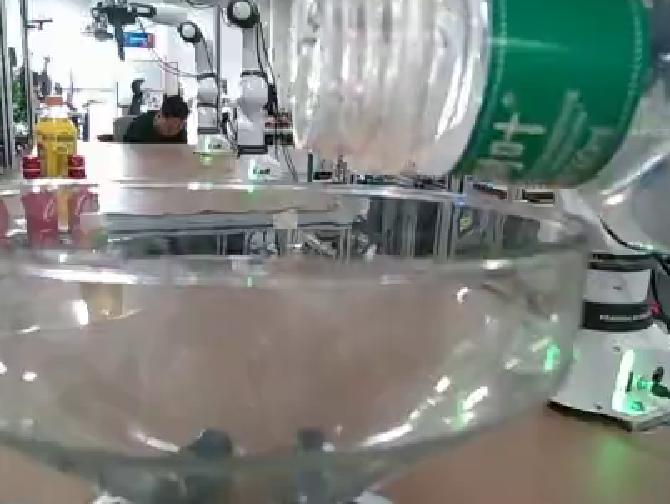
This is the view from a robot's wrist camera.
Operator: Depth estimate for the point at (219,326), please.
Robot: 3.4 in.
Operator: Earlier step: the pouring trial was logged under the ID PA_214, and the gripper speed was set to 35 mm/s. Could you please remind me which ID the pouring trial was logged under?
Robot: The pouring trial was logged under the ID PA_214.
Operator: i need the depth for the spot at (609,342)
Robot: 31.7 in.
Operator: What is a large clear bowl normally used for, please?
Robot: Holding or mixing food or liquids.
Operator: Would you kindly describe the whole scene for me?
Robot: A large clear container fills the foreground, with a transparent, green-labelled item tilted above it. Behind it are tables, white robot arms and some colourful drinks, and a dark-haired person is sitting in the background. The place looks like a robotics lab or workshop.
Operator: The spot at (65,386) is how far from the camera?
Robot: 3.5 in.
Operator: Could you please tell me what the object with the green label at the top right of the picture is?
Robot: It is a clear plastic bottle with a green label.
